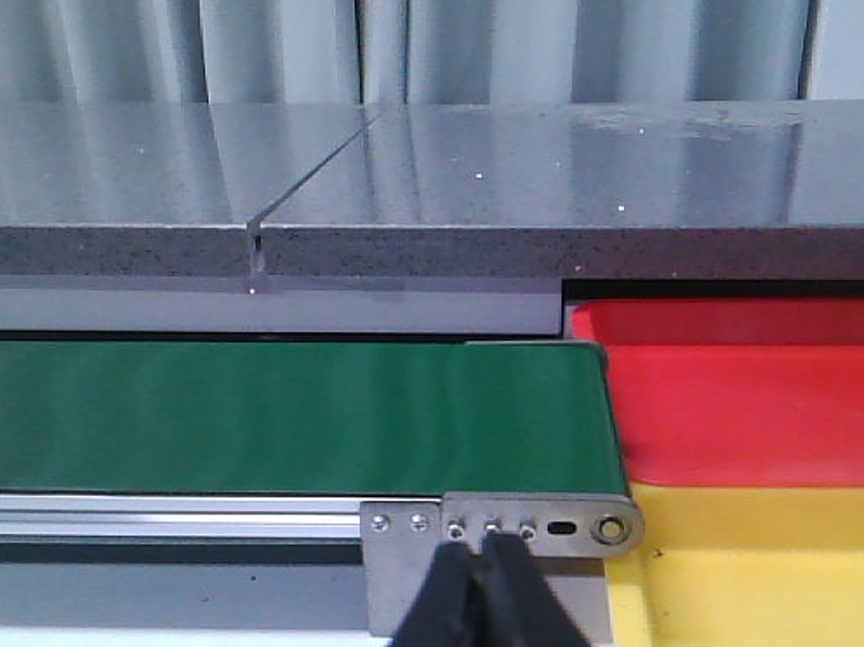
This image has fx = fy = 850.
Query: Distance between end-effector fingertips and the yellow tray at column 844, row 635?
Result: 30 centimetres
